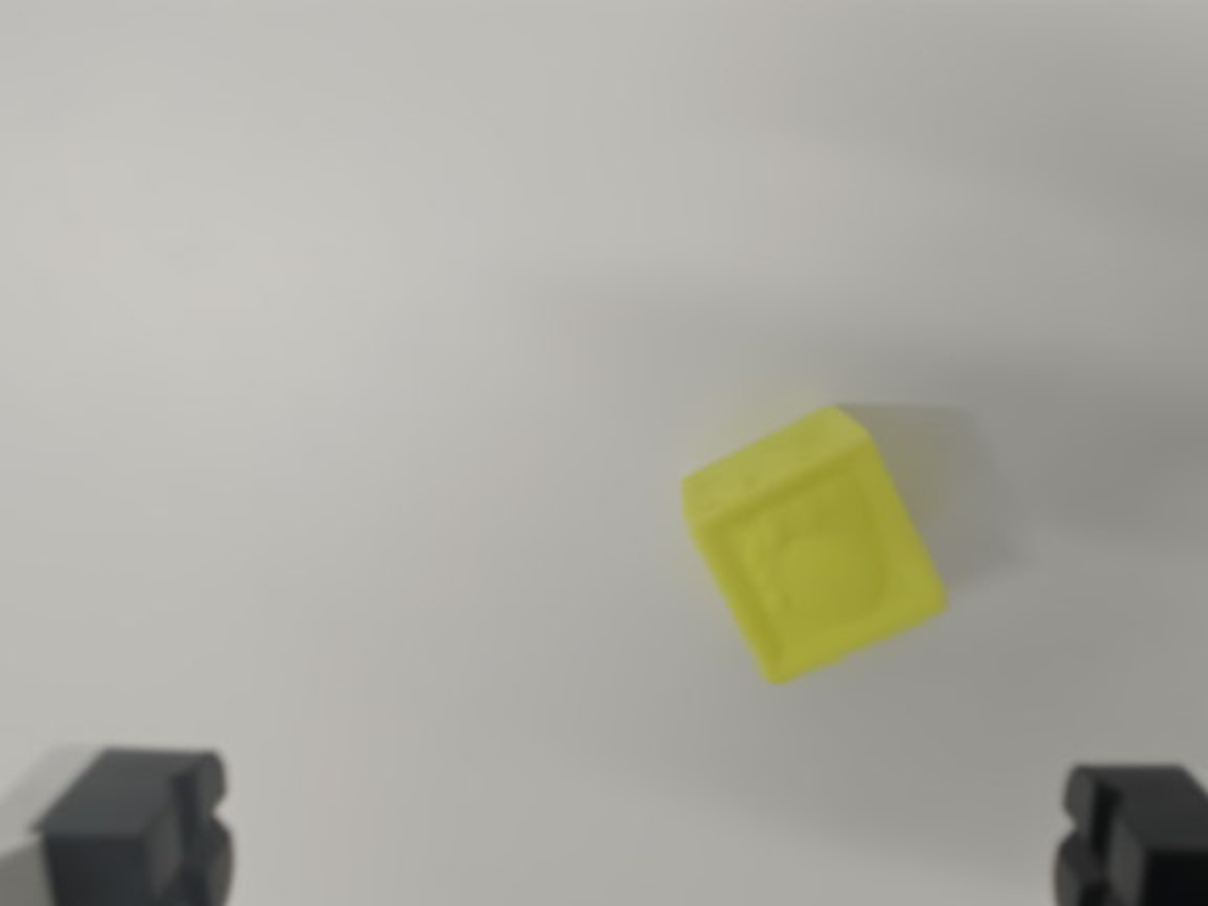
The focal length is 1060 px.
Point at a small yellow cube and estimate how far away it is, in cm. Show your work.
Pixel: (802, 529)
Endpoints: (759, 441), (861, 644)
Span in the image = sqrt((861 - 759)**2 + (644 - 441)**2) = 227 px
True span ~ 6.7 cm
Depth = focal length * true span / span in the image = 1060 * 6.7 / 227 = 31.3 cm
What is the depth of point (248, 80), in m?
0.305
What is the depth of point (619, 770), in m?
0.353
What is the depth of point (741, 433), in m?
0.327
